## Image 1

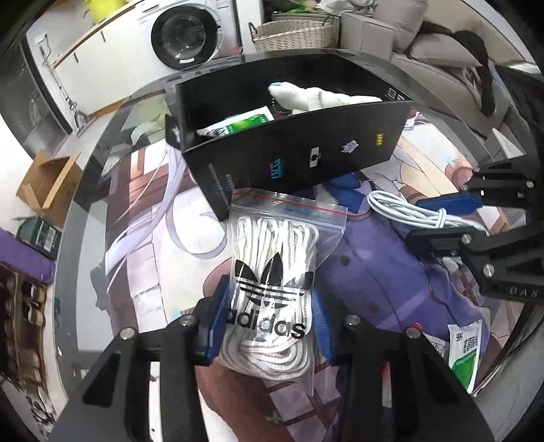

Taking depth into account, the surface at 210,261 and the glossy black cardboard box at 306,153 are 0.100 m apart.
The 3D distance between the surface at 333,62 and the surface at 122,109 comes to 0.441 m.
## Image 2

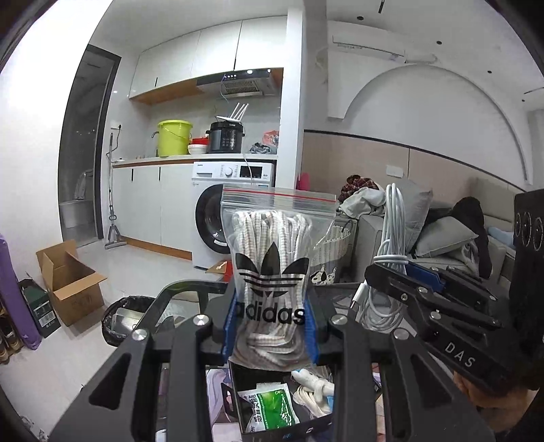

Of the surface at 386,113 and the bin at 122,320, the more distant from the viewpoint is the surface at 386,113.
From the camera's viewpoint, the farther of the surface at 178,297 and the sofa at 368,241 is the sofa at 368,241.
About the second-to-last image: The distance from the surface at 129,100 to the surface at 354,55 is 0.569 m.
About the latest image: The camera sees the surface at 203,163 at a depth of 1.393 m.
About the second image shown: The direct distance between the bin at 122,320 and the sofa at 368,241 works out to 1.294 m.
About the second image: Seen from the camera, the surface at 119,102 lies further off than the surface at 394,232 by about 1.370 m.
